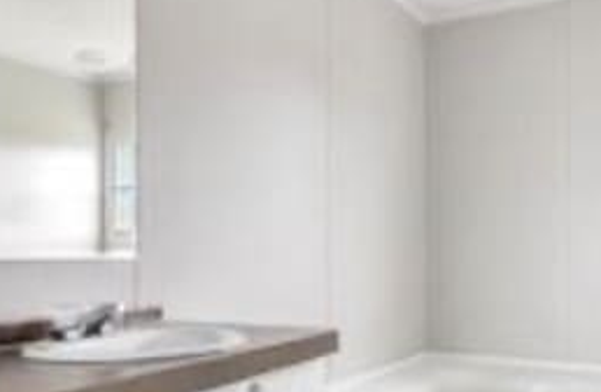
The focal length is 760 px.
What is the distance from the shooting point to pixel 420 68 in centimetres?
468

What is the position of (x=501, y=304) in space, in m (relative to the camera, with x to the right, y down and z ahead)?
(1.10, 0.62, 4.38)

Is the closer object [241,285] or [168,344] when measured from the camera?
[168,344]

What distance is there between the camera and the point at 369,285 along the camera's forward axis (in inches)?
149

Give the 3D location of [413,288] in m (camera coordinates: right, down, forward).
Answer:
(0.62, 0.53, 4.37)

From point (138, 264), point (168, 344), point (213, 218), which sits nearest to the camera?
point (168, 344)

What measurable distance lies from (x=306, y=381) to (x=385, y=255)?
2.17 m

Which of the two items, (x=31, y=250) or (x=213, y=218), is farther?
(x=213, y=218)

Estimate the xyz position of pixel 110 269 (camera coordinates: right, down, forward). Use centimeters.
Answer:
(-52, 20, 205)

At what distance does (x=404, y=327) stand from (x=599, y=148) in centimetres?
134

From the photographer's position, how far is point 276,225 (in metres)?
2.93

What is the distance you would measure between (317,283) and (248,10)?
3.71 feet

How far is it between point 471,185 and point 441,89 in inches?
23.5

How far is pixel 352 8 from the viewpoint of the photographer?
3.77m

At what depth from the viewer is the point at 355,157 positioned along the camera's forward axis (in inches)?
145

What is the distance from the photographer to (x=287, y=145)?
3.08m

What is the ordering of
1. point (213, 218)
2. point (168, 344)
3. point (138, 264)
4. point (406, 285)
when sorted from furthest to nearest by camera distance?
point (406, 285) → point (213, 218) → point (138, 264) → point (168, 344)

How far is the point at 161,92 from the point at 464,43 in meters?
2.72

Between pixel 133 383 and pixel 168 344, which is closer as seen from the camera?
pixel 133 383

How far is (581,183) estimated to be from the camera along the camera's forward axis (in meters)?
4.25

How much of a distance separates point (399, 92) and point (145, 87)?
2.29 metres

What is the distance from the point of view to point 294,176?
311cm

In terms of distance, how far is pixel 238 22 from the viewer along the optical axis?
110 inches
